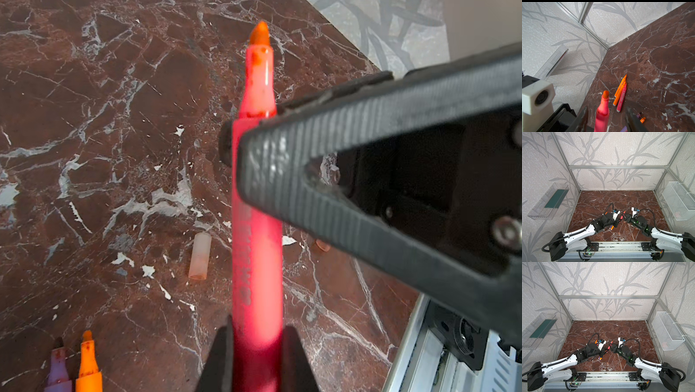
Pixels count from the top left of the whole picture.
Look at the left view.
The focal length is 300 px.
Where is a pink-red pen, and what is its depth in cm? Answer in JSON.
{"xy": [256, 231], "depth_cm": 8.2}
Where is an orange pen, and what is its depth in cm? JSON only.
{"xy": [89, 379], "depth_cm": 19.4}
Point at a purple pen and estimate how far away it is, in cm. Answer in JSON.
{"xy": [57, 388], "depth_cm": 18.7}
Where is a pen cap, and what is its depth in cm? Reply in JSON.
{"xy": [200, 255], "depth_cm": 26.1}
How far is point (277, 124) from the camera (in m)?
0.067
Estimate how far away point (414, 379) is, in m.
0.291
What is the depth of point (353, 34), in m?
0.635
